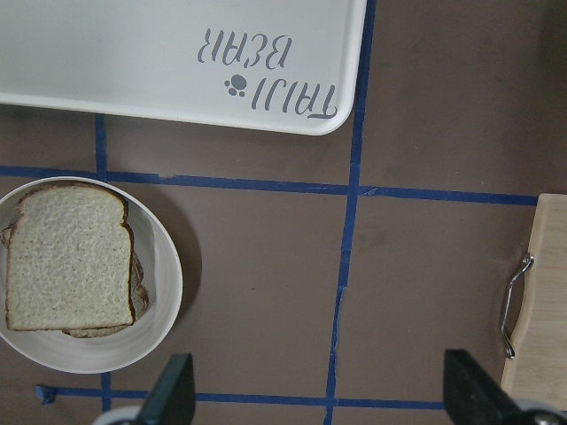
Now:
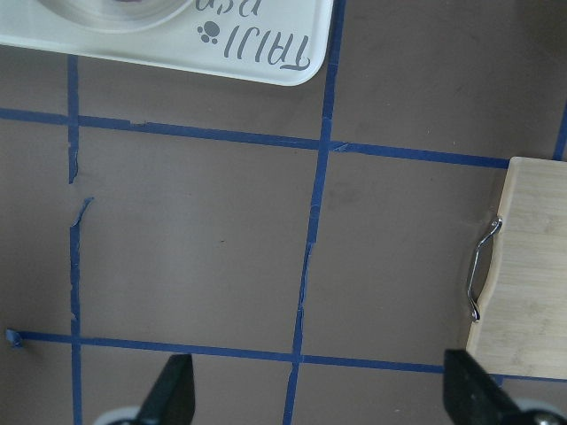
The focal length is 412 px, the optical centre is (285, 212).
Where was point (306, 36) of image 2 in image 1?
[332, 86]
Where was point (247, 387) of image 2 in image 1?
out of view
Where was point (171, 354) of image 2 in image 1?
[204, 404]
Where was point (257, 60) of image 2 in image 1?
[284, 111]
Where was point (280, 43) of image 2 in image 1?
[307, 94]
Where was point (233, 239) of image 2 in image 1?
[264, 286]
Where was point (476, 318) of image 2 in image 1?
[510, 354]
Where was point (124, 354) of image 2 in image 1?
hidden
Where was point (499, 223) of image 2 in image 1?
[531, 260]
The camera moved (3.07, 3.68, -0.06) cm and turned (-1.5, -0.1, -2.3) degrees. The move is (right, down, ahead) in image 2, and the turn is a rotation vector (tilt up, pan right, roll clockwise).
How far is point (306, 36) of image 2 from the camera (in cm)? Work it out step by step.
Same point in image 1: (332, 86)
Lens distortion: small
Without the rotation = (332, 86) rotated by (1.5, 0.1, 2.3) degrees = (338, 76)
Parallax in y = 76 - 36 = 40 px
Pixels from centre = 76 - 212 = -136 px
Depth = (focal length * move down - pixels from centre * move ahead) / parallax = (412 * 3.68 - (-136) * (-0.06)) / 40 = (1516.16 - 8.16) / 40 = 1508 / 40 = 37.7 cm
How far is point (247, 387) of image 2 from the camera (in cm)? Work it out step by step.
Same point in image 1: out of view, so can't triangulate
Estimated depth ~ 47.1 cm
